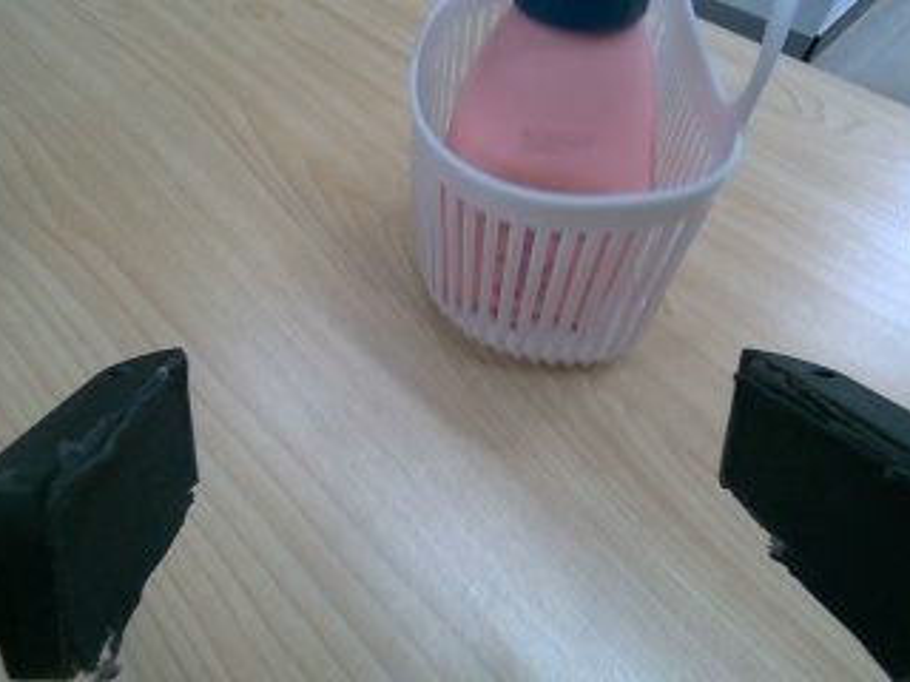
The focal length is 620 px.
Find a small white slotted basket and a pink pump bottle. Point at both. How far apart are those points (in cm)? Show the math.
Small white slotted basket: at (547, 262), depth ≈ 18.3 cm
Pink pump bottle: at (553, 123), depth ≈ 17.6 cm
Difference in the image plane ≈ 3.9 cm
Depth difference = 18.3 - 17.6 = 0.7 cm
Distance = √(difference in the image plane² + depth difference²) = √(3.9² + 0.7²) = 4.0 cm
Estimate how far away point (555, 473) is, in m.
0.215
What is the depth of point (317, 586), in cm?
19.4
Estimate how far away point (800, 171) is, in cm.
30.4
